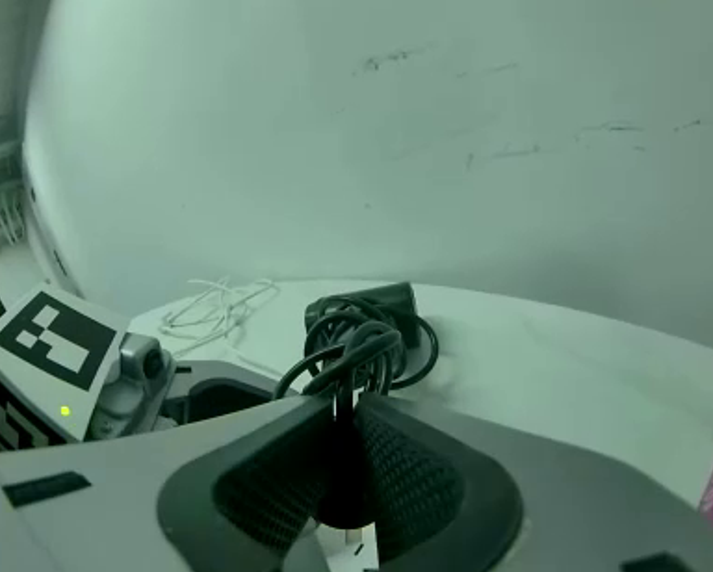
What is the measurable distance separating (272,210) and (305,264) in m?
0.12

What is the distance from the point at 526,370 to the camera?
0.773 feet

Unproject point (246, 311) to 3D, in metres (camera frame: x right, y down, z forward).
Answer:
(-0.198, 0.047, 0.483)

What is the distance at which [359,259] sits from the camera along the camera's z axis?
465 millimetres

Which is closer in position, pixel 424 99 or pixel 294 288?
pixel 424 99

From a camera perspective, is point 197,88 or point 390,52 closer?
point 390,52

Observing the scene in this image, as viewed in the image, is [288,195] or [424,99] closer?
[424,99]

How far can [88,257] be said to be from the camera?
1.19 m

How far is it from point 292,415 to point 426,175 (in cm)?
34.1

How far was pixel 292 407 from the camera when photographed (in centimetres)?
9.8

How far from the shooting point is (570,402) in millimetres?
193

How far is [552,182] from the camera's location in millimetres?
288

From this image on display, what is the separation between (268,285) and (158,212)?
0.44m

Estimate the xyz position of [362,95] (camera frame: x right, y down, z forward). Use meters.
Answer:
(0.010, -0.253, 0.325)

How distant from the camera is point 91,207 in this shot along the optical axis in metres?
0.92

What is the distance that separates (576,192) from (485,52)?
0.647 feet

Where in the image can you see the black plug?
[346,472]

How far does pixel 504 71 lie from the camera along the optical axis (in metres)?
0.24
